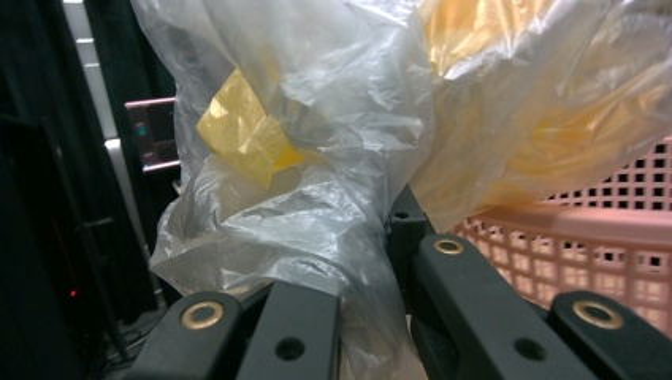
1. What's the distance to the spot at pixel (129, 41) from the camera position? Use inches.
Roughly 71.6in from the viewpoint.
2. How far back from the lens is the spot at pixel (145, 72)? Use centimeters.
187.5cm or so.
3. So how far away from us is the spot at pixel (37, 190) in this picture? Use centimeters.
Roughly 122.0cm.
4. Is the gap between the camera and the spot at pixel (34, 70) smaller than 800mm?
No.
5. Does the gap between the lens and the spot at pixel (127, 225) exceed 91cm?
Yes.
